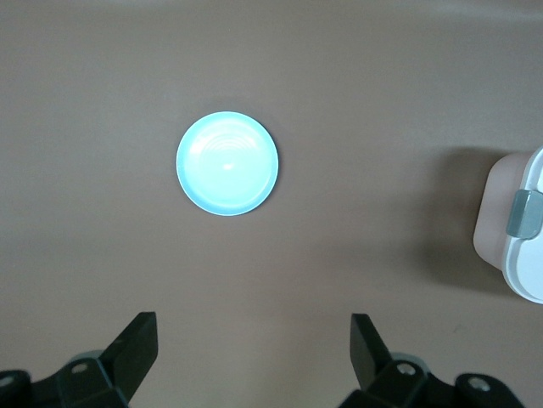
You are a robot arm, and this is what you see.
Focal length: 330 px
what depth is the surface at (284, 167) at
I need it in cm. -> 60.4 cm
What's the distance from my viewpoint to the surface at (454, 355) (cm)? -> 63.1 cm
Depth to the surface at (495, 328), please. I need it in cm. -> 62.0 cm
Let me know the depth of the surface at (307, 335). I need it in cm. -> 64.3 cm
